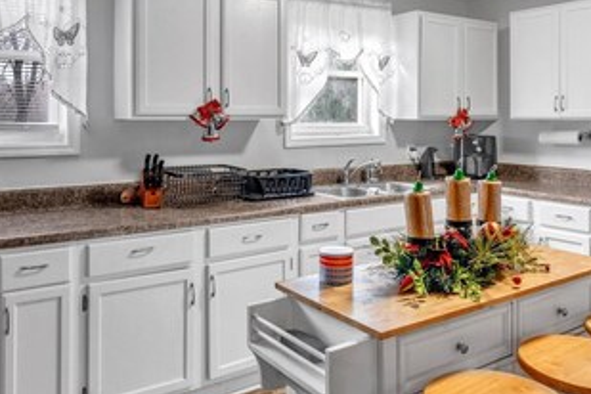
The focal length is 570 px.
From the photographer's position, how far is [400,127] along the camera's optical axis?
448 cm

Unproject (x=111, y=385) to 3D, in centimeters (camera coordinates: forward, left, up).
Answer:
(272, 82, -82)

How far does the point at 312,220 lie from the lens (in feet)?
10.7

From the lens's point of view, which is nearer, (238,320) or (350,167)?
(238,320)

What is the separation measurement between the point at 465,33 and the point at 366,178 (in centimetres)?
141

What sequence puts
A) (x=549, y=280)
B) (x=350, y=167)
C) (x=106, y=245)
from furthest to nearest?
(x=350, y=167)
(x=106, y=245)
(x=549, y=280)

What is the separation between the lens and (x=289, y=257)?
3.19 metres

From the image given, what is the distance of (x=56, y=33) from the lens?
2851mm

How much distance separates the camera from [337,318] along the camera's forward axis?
5.48 ft

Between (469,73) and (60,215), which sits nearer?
(60,215)

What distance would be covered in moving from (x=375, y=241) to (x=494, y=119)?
3.23 m

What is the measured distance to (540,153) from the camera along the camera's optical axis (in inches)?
175

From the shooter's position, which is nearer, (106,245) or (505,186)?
(106,245)

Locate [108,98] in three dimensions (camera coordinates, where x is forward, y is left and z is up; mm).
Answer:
(3114, 1028, 552)

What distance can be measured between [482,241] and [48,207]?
218 cm

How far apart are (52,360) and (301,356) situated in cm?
143

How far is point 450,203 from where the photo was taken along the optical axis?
1.94 metres

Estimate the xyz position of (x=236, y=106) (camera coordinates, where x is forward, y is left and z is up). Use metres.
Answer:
(3.27, 0.34, 0.54)

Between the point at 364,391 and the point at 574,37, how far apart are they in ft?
10.6

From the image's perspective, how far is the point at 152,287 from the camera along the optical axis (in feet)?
9.08

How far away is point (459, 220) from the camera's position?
1.94 m

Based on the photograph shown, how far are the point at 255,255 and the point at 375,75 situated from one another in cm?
183

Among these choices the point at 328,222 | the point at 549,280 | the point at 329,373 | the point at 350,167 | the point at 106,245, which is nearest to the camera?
the point at 329,373
